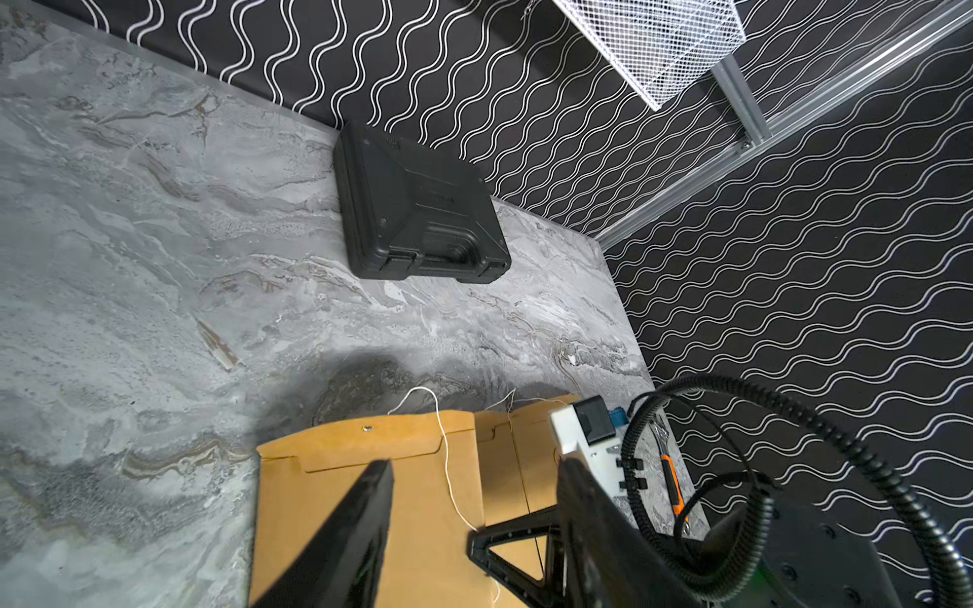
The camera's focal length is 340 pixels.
Distance the end effector must still advance to draw level with the tool case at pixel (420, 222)?
Answer:
13.6 inches
quick check: the tool case left or right of the tool tip
Answer:
Left
